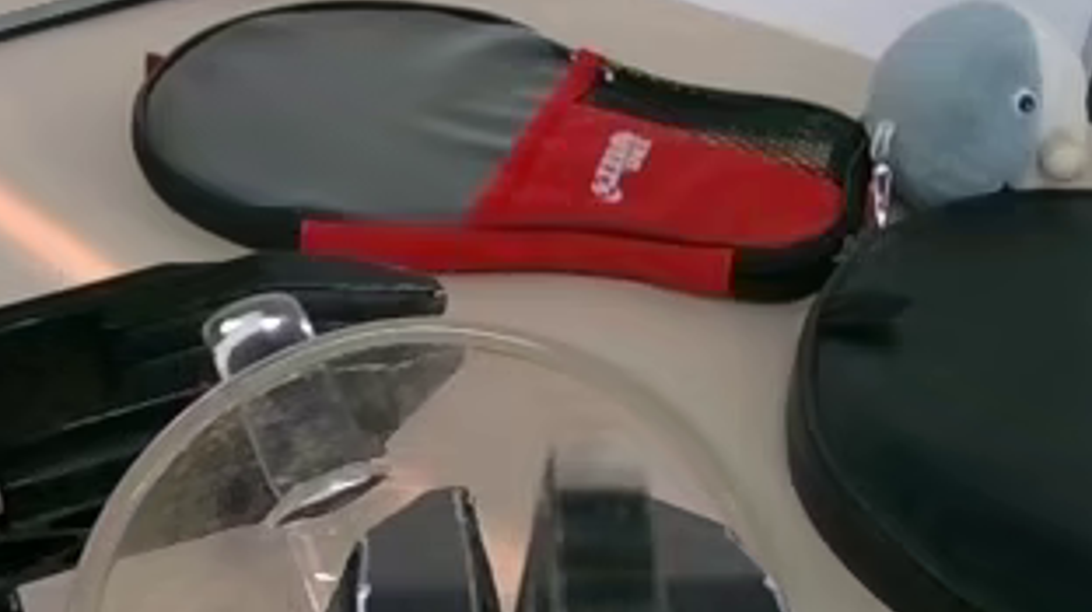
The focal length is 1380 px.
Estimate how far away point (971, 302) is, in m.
0.405
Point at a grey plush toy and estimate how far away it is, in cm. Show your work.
Location: (978, 89)
Endpoints: (958, 6), (992, 192)
Apparent span = sqrt((992 - 958)^2 + (192 - 6)^2) = 189 px
Actual span: about 6.6 cm
Distance = focal length * actual span / apparent span = 1380 * 6.6 / 189 = 48.2 cm
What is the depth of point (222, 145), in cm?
50.2
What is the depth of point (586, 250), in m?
0.457
